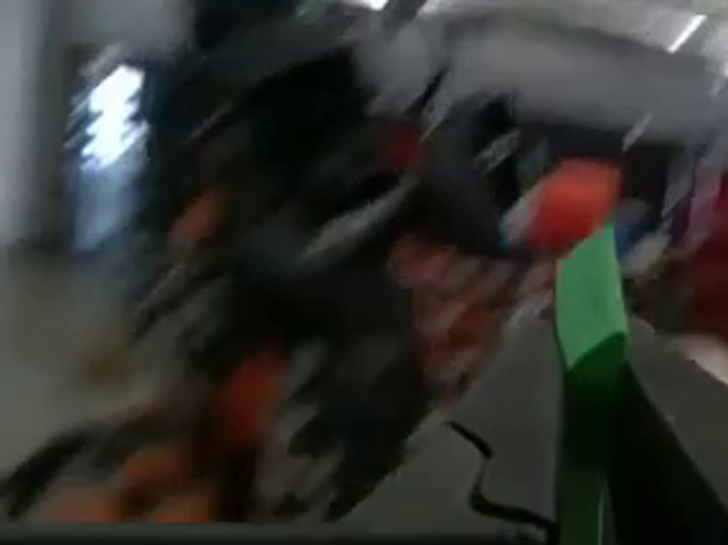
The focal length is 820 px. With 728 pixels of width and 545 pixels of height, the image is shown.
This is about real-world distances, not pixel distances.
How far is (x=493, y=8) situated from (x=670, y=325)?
2547mm

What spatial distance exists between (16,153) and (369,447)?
5.918 metres

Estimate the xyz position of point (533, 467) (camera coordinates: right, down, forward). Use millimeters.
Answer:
(14, 16, 66)

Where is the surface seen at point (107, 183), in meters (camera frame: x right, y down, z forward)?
(-1.743, -0.628, 6.005)

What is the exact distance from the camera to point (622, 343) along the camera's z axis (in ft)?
0.286

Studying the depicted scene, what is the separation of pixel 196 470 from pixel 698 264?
130.72 inches

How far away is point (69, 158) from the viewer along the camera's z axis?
19.571ft

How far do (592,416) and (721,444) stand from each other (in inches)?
0.88

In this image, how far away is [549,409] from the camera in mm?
76

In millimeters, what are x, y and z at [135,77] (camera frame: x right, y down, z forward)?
(-1509, -1323, 5742)

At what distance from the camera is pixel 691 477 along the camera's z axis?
64 mm

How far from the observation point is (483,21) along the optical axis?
503.0 centimetres

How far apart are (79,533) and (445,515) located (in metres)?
0.028

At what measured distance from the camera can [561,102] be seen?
16.700ft

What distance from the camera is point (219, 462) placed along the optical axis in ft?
7.880

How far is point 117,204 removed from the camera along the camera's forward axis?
238.32 inches

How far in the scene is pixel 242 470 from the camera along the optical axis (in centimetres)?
239.5
